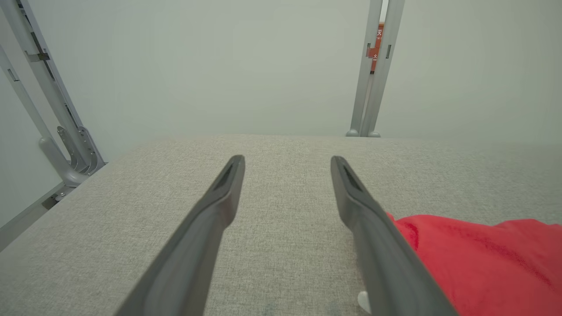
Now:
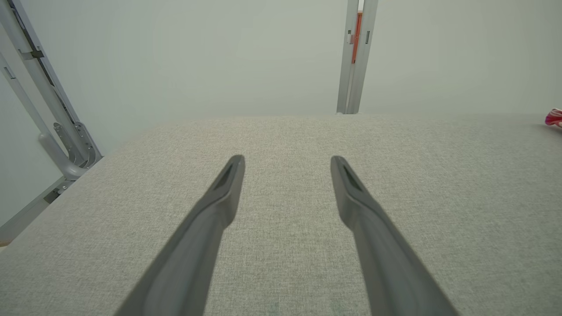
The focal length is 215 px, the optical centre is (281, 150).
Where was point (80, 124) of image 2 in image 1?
[83, 129]
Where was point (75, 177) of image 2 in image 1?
[75, 184]
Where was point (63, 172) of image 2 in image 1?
[62, 178]
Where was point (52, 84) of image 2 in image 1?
[58, 87]
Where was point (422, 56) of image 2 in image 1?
[449, 74]
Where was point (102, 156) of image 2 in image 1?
[104, 162]
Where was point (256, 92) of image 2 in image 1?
[265, 105]
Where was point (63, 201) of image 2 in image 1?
[34, 233]
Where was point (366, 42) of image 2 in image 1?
[386, 57]
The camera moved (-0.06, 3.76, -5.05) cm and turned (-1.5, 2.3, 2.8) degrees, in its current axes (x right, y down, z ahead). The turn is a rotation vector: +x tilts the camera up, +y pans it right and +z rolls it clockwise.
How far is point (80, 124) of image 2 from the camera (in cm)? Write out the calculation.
Match in image 1: (83, 129)
Lens distortion: too large to triangulate
Estimated depth ≈ 79.6 cm
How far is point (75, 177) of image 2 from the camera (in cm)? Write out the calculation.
Match in image 1: (75, 184)
Lens distortion: too large to triangulate
Estimated depth ≈ 75.9 cm
